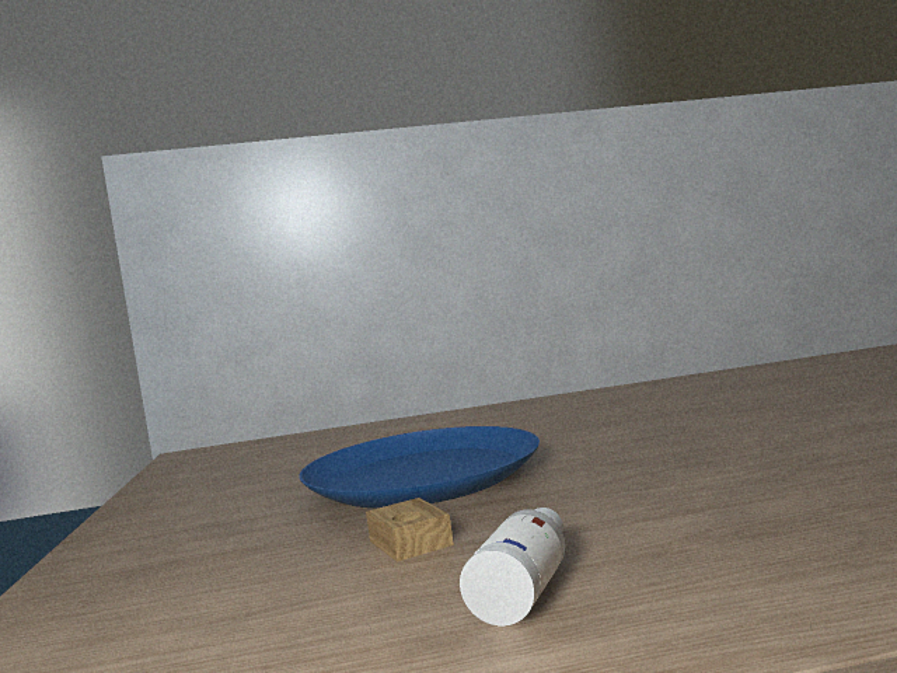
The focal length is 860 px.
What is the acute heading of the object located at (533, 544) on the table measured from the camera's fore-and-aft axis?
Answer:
23°
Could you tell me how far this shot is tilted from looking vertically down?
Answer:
84°
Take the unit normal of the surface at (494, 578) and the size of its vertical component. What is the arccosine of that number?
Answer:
90°
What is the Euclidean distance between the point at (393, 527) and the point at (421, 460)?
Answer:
30.6 centimetres
